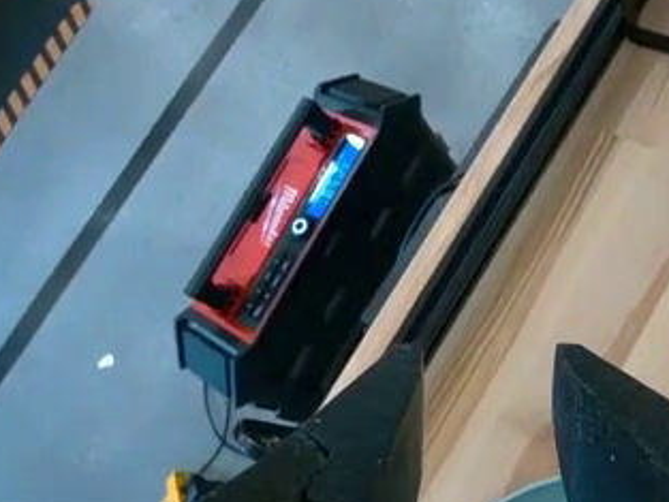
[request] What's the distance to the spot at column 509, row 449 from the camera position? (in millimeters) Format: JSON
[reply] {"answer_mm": 362}
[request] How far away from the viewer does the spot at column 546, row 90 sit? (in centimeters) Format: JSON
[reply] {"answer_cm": 40.6}
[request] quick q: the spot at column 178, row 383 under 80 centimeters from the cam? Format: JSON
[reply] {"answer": false}
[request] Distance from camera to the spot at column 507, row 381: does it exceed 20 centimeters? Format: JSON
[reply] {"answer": true}
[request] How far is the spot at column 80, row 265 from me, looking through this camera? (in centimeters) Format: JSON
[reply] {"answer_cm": 186.0}
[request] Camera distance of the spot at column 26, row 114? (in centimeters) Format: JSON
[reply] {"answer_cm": 219.5}
